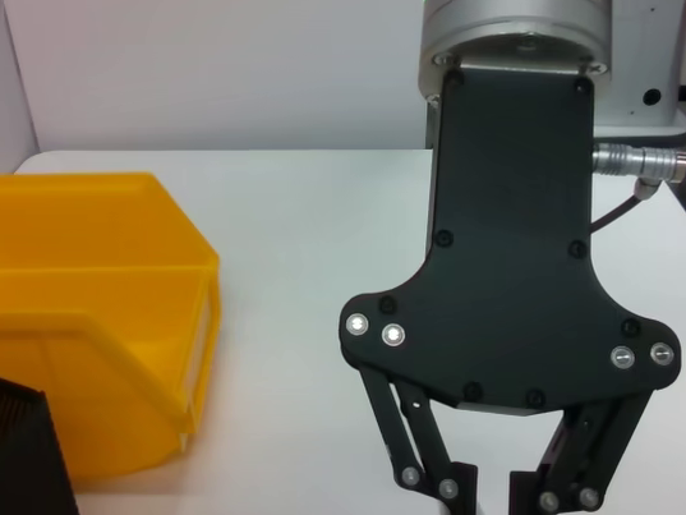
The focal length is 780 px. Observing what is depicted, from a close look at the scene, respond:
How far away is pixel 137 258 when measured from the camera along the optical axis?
0.475 m

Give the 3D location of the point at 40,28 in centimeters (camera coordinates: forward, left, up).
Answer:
(74.1, 28.7, 21.7)

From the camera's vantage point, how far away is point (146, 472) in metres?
0.416

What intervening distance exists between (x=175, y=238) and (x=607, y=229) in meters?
0.350

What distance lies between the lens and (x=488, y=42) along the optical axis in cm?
20.2

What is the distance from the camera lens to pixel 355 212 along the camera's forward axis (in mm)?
661

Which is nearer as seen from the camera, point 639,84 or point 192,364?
point 192,364

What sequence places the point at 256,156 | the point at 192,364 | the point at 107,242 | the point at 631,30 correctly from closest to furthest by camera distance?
the point at 192,364
the point at 107,242
the point at 256,156
the point at 631,30

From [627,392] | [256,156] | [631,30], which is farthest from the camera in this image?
[631,30]

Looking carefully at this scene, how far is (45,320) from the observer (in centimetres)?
33.9

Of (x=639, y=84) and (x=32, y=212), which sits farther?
(x=639, y=84)

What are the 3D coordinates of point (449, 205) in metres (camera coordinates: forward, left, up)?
(0.205, -0.028, 0.014)

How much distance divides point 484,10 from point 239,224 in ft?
1.530

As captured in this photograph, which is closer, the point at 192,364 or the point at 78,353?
the point at 78,353

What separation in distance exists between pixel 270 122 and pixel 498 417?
453mm

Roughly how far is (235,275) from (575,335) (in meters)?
0.406

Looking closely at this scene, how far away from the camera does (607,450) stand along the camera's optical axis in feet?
0.656

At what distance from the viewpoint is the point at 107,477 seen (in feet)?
1.354

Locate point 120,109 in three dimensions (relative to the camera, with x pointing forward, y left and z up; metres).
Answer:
(0.788, 0.225, 0.150)

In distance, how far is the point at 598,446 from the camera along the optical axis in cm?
20.0

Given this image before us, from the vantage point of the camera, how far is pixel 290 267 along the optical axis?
588 millimetres

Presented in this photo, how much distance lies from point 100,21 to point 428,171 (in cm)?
34.1

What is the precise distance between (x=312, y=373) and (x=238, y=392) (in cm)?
4.8
